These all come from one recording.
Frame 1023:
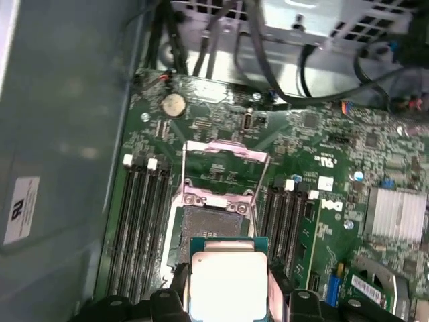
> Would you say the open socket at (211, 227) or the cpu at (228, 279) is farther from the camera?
the open socket
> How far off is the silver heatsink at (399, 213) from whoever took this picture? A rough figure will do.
227 mm
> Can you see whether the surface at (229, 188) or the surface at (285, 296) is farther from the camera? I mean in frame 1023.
the surface at (229, 188)
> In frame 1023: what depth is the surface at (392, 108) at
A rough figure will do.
238 mm
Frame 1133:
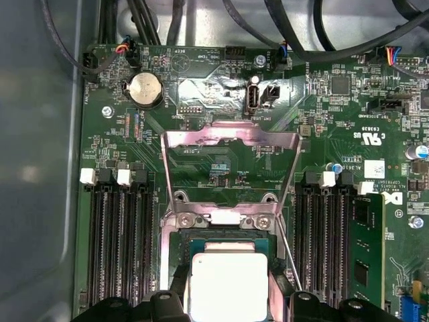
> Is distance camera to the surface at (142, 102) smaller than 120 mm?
no
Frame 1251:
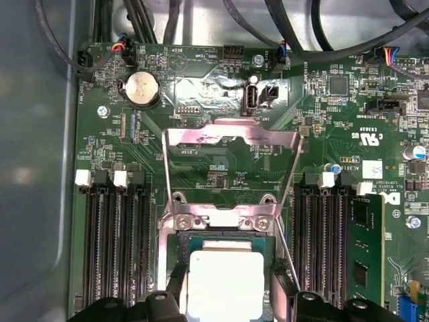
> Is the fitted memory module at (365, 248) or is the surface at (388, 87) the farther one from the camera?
the surface at (388, 87)
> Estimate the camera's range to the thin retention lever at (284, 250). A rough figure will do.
162 mm
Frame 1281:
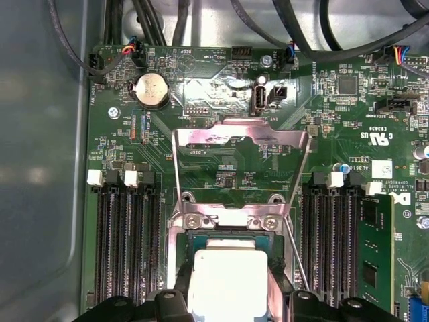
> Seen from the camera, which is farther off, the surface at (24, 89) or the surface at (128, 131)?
the surface at (128, 131)
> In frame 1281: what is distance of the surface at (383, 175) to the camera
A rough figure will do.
167 mm
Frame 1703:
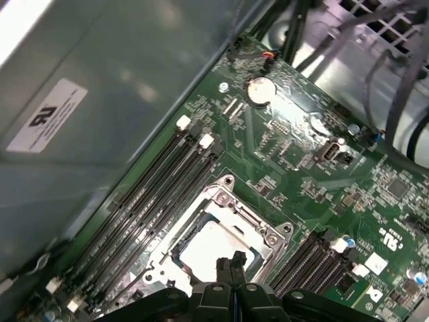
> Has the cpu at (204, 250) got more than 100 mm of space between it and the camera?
yes
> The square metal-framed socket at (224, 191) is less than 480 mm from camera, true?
yes
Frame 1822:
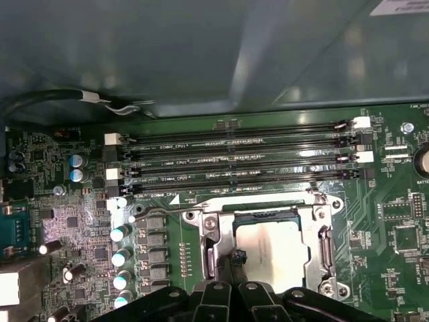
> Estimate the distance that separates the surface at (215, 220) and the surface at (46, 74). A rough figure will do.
116 mm
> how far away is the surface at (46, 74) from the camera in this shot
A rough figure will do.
104 mm
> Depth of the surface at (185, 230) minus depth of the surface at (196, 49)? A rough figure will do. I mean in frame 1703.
37 mm
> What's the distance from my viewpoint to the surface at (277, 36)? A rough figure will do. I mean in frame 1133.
184 mm
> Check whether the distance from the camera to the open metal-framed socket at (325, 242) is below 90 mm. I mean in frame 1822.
no
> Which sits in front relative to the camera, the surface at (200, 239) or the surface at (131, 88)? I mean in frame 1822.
the surface at (131, 88)
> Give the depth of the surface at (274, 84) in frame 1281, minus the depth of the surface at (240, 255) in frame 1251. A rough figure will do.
25 mm
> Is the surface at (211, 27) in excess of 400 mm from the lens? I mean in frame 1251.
no
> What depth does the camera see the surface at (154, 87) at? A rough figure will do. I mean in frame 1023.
238 mm
